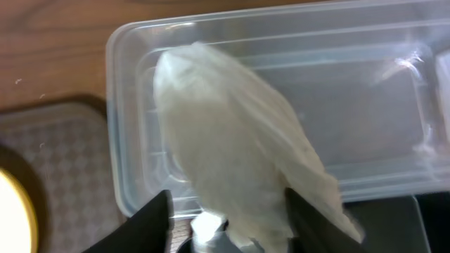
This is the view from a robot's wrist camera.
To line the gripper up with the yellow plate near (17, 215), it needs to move 21 centimeters left.
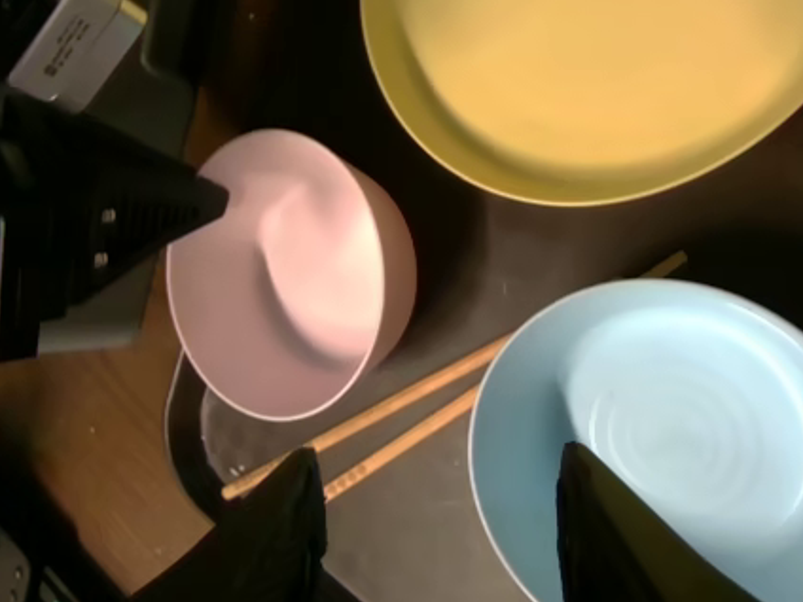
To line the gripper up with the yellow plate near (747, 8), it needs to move 11 centimeters right.
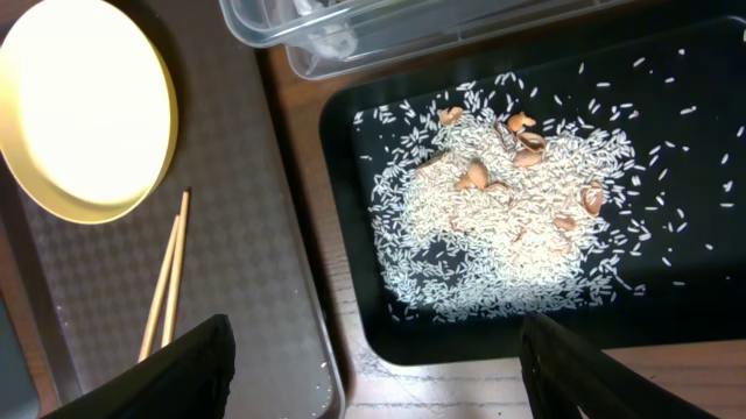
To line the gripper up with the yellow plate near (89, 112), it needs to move 25 centimeters left.
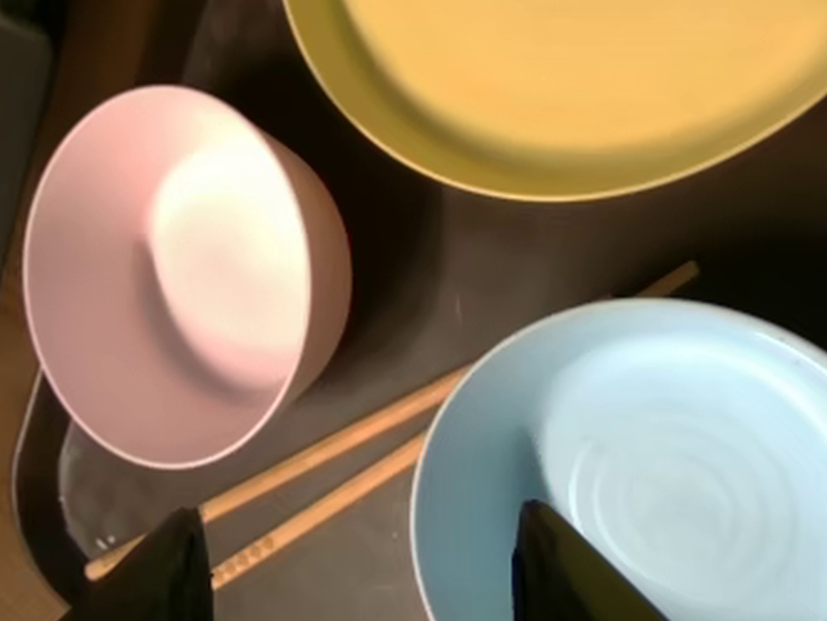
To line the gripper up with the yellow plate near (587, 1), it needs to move 7 centimeters right.
